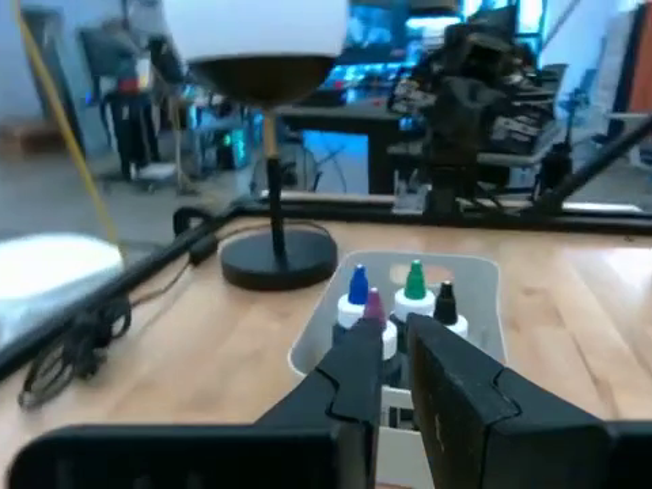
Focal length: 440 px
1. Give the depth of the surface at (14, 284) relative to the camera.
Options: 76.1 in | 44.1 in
44.1 in
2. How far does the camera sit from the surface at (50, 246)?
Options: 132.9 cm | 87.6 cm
132.9 cm
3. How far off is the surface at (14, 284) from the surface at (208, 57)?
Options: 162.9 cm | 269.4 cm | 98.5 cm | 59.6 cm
98.5 cm
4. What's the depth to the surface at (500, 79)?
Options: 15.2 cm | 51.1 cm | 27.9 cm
51.1 cm
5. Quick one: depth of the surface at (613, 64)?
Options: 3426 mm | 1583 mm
3426 mm
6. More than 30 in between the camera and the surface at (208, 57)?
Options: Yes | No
No
